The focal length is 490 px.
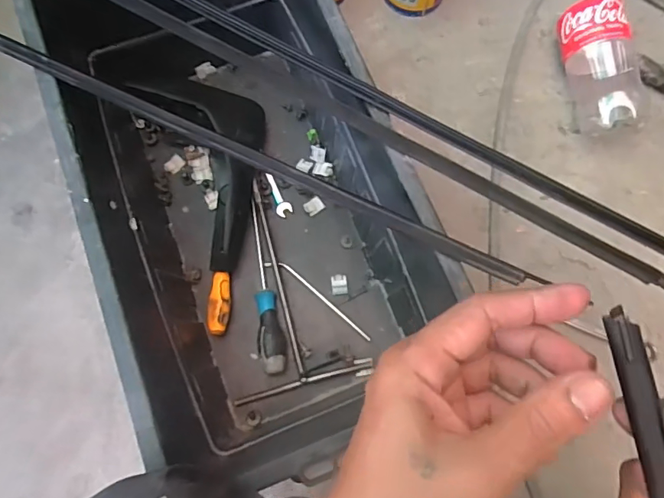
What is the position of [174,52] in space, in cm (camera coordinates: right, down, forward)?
(-23.3, -29.1, 71.9)

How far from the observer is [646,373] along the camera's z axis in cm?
19.6

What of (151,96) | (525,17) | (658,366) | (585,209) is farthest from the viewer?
(525,17)

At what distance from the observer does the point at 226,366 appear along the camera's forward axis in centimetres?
65.3

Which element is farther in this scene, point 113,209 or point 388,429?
point 113,209

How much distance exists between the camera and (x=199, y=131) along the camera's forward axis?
18.60 inches

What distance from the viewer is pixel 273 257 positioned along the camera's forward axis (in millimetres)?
671

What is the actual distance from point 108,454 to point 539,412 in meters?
0.621

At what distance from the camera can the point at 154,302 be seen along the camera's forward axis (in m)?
0.526

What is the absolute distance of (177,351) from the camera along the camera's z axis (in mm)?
532

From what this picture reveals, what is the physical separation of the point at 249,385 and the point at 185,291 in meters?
0.151

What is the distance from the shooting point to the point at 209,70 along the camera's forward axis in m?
0.742

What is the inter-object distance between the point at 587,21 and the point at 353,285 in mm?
516

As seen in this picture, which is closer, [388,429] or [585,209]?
[388,429]

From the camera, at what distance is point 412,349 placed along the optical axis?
20.6 cm

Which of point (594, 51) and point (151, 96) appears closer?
point (151, 96)

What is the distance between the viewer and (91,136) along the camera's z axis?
0.522m

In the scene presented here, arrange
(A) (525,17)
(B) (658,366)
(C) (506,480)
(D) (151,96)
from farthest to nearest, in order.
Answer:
(A) (525,17) > (B) (658,366) > (D) (151,96) > (C) (506,480)

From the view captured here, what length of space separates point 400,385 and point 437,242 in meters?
0.270

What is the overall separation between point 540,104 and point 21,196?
811 mm

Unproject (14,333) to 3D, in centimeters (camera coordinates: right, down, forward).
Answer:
(-44.3, 11.7, 68.3)

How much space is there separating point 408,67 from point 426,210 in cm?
41.4

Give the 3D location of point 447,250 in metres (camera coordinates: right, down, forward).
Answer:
(0.107, 0.001, 0.454)
